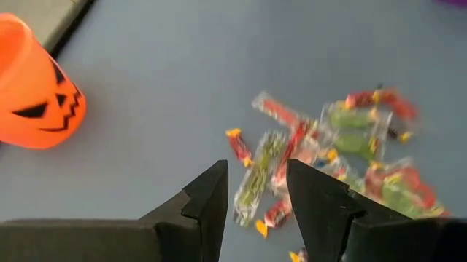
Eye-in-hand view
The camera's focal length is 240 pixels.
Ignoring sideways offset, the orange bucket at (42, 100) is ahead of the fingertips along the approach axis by 0.180 m.
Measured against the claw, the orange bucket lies left.
